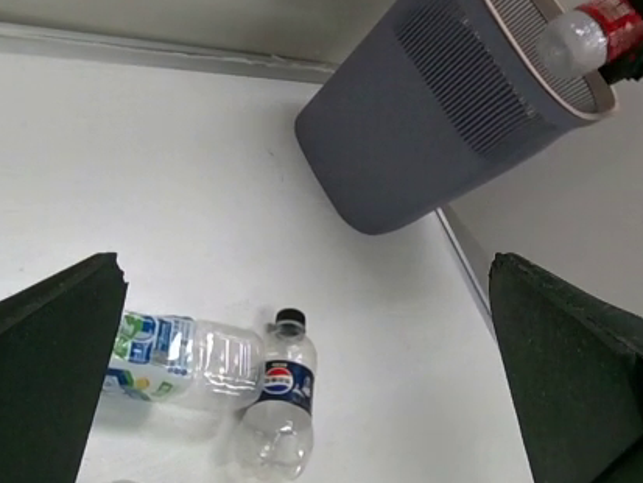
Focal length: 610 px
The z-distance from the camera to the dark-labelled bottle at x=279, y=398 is 20.4 in.
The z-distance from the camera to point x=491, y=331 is 33.9 in.
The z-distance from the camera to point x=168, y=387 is 18.1 in.
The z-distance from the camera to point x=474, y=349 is 32.1 in.
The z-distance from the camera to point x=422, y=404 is 27.8 in.
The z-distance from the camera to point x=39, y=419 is 4.3 in.
